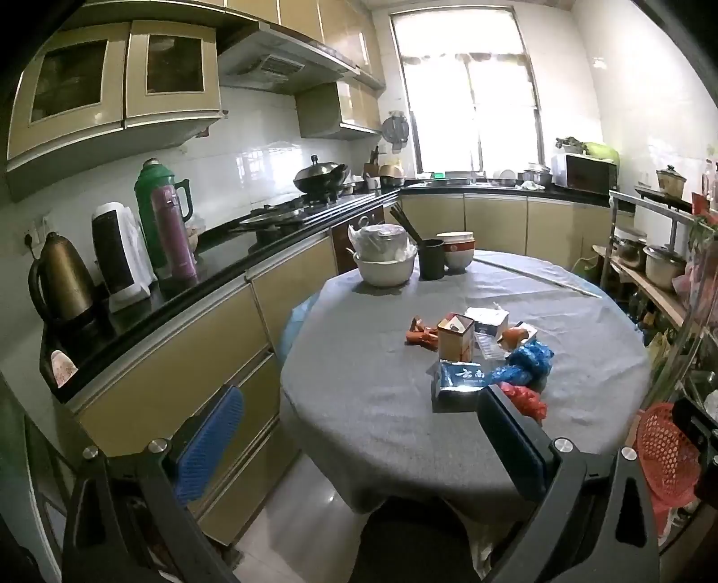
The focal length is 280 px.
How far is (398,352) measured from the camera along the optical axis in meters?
0.51

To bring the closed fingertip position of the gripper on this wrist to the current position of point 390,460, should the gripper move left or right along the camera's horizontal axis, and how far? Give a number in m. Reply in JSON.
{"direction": "right", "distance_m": 0.041}

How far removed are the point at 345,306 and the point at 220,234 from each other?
2.672ft

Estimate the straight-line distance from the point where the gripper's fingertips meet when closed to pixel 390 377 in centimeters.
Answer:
33.5

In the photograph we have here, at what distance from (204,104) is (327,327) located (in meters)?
0.85

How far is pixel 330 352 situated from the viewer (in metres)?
0.53

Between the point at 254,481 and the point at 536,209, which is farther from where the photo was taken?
the point at 536,209

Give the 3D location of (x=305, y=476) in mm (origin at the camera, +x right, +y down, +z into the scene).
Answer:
(-195, 618, 861)

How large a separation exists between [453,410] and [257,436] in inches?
23.81

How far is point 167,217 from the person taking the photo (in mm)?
480

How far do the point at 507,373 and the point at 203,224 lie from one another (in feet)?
3.46

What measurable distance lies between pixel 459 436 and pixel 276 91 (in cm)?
189.9

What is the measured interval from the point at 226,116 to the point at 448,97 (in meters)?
1.77

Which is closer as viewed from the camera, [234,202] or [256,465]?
[256,465]

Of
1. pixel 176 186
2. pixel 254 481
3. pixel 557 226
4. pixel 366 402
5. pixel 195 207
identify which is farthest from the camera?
pixel 557 226

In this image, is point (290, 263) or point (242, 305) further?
point (290, 263)

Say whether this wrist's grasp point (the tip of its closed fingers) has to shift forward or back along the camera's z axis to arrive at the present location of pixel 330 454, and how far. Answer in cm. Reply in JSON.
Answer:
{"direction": "forward", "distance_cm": 22.4}

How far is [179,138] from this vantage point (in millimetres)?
752

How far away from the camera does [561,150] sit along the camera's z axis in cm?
135.2

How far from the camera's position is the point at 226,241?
93.3cm

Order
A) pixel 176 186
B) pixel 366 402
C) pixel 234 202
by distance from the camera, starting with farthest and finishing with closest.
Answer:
pixel 234 202
pixel 176 186
pixel 366 402

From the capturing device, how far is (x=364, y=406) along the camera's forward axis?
0.40 meters

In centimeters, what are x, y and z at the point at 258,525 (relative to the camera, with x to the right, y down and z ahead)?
(-34.2, 74.4, 67.3)

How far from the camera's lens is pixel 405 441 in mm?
332

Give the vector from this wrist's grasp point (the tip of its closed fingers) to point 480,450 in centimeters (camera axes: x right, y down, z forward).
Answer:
(15.8, 14.9, 16.6)

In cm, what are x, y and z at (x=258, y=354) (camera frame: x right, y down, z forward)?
(-27.6, 12.9, 71.6)

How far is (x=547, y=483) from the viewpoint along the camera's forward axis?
0.174 ft
